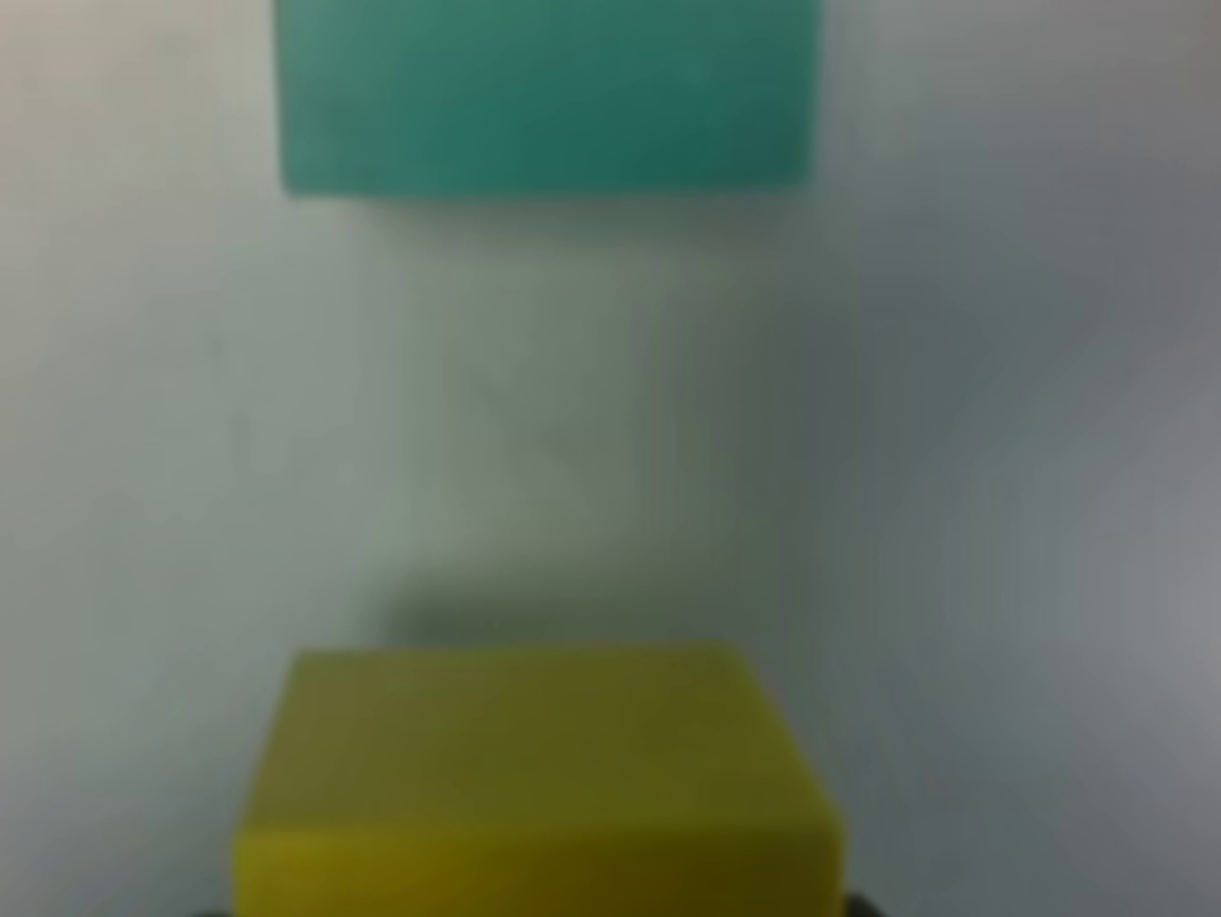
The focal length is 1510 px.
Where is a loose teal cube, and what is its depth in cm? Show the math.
Location: (551, 98)
Endpoints: (277, 99), (813, 99)
Span in the image = 813 − 277 = 536 px
Physical span ≈ 5.0 cm
Depth = focal length × physical span / span in the image = 1510 × 5.0 / 536 = 14.1 cm
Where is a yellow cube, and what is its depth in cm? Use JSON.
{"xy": [534, 796], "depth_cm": 10.9}
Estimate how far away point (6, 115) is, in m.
0.146
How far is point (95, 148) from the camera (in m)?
0.147
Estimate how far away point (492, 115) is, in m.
0.138
